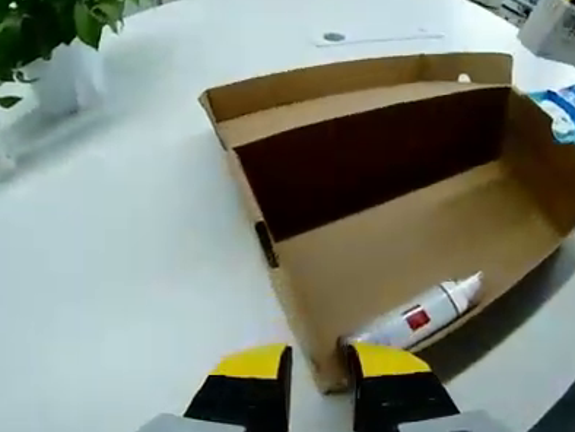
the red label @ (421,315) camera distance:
18.1 cm
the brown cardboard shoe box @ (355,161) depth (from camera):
23.8 cm
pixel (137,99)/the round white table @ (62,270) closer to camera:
the round white table @ (62,270)
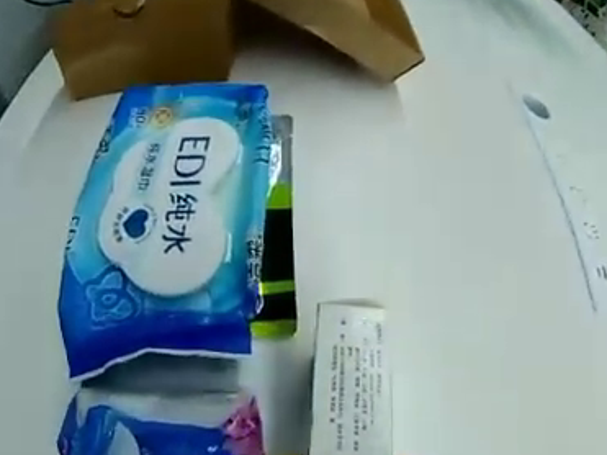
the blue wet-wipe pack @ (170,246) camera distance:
16.0 cm
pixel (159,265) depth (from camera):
15.6 cm
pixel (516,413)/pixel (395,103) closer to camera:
pixel (516,413)
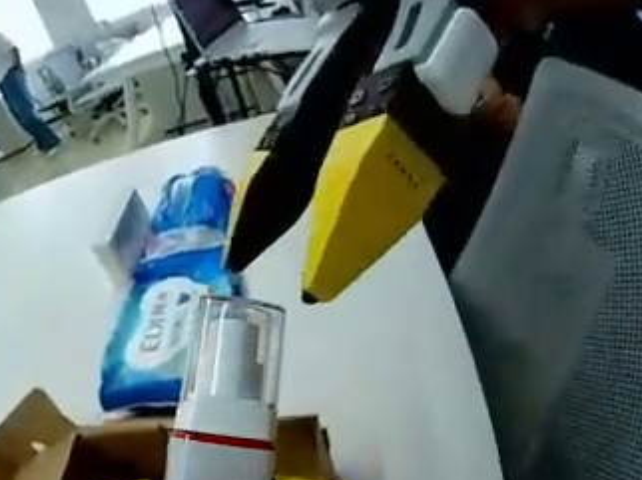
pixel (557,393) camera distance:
25.6 cm
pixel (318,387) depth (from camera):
31.7 cm
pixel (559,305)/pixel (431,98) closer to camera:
pixel (431,98)
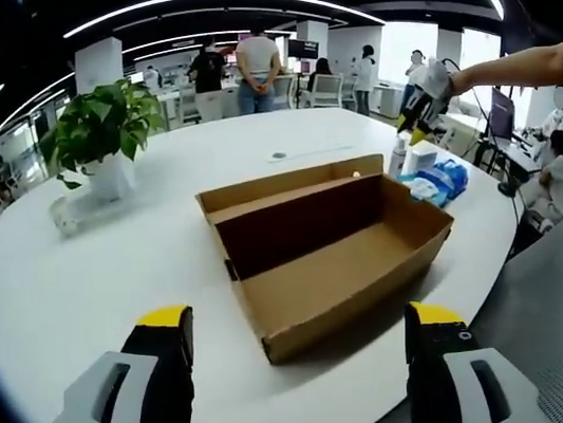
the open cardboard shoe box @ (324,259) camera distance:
32.1 cm
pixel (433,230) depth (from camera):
28.4 cm
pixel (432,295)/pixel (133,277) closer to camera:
pixel (432,295)
